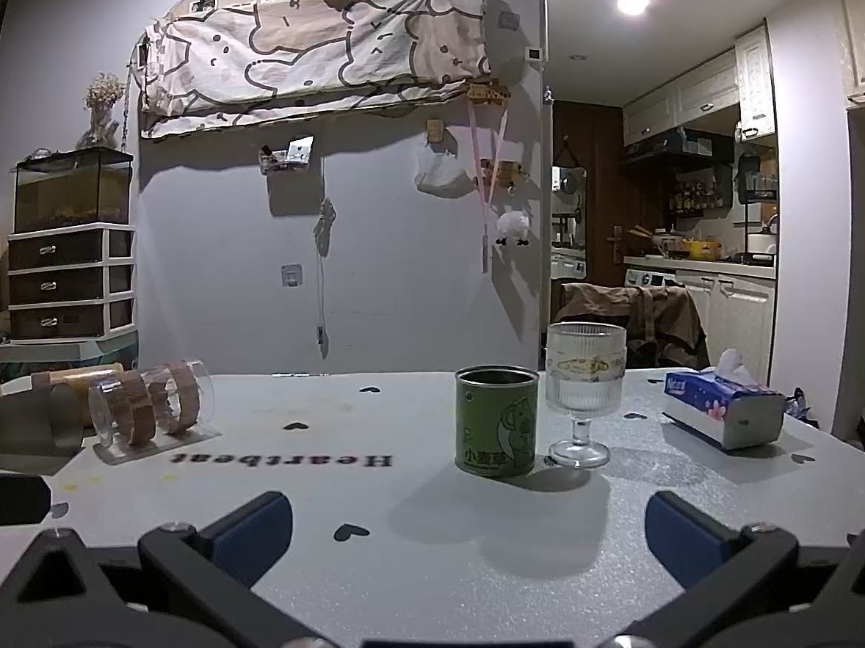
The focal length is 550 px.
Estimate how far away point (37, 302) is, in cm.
105.5
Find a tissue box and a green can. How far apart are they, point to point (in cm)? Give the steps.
Tissue box: at (736, 415), depth ≈ 49.0 cm
Green can: at (496, 395), depth ≈ 44.8 cm
Difference in the image plane ≈ 24.1 cm
Depth difference = 49.0 − 44.8 = 4.2 cm
Distance = √(difference in the image plane² + depth difference²) = √(24.1² + 4.2²) = 24.5 cm
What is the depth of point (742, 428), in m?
0.494
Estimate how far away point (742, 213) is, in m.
2.786
